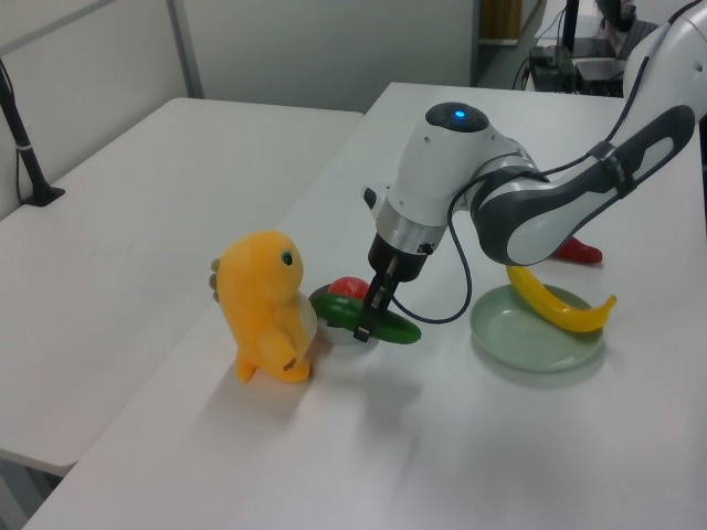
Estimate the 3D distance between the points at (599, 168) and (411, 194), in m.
0.209
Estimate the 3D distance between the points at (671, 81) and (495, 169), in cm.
20.3
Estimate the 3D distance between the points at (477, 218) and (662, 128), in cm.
21.4
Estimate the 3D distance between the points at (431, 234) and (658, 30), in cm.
34.0
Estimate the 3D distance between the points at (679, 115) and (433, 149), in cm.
25.9
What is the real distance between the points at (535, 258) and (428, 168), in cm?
15.8
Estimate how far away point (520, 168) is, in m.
0.775
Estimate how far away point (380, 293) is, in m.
0.886
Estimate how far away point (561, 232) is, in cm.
74.3
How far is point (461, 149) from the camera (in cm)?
74.8
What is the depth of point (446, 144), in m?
0.746
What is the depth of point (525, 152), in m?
0.812
